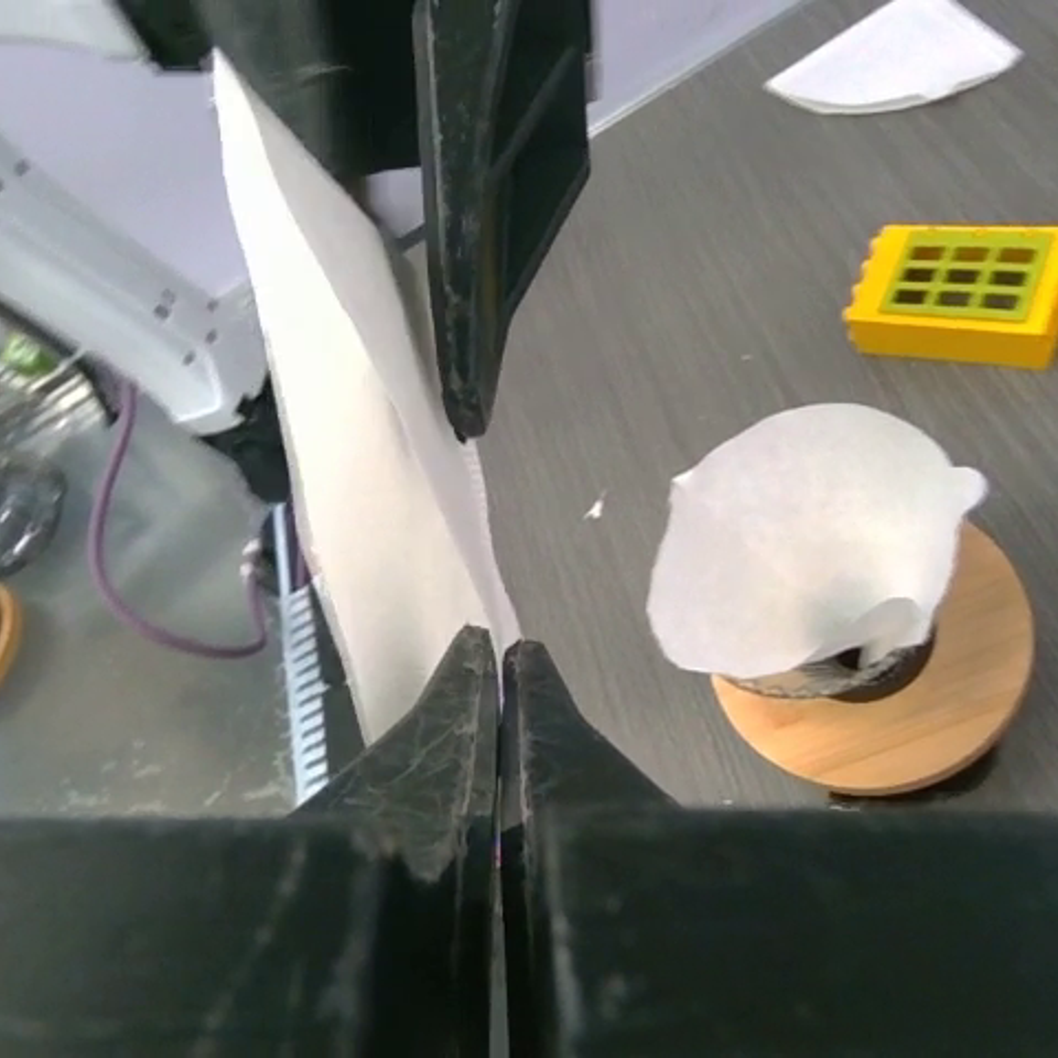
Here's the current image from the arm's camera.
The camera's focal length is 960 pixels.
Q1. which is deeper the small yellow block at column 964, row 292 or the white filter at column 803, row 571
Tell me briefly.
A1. It's the small yellow block.

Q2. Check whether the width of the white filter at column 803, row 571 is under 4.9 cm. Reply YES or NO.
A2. NO

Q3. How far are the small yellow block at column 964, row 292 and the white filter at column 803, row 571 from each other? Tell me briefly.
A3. Around 24.5 cm.

